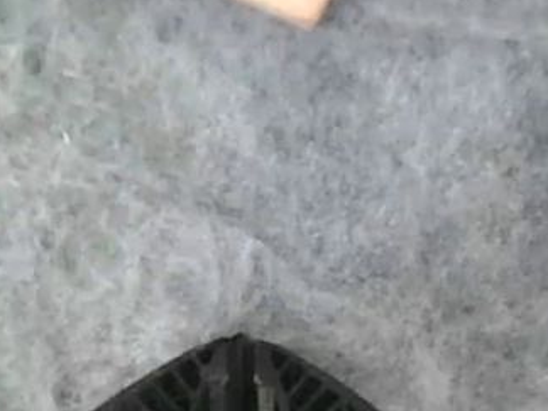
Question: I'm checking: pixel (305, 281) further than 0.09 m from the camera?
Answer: Yes

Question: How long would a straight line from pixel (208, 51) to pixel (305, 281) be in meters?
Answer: 0.037

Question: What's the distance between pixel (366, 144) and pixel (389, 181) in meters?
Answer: 0.007

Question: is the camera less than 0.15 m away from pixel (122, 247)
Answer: Yes

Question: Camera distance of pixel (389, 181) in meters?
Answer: 0.115

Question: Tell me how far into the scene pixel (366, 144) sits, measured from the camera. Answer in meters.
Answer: 0.114

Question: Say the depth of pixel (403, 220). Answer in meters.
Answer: 0.117

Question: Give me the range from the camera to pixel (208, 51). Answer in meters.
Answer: 0.110

